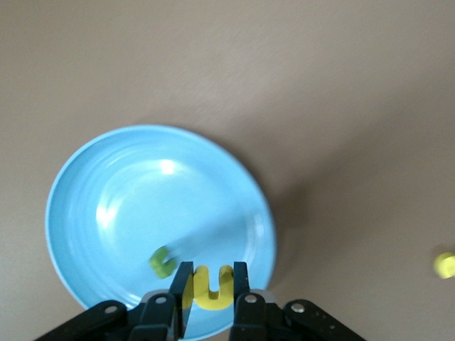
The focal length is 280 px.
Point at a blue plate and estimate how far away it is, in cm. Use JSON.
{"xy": [144, 188], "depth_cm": 24.3}
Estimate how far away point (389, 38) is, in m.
0.207
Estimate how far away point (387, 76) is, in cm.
21.3
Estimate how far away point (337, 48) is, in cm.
21.2
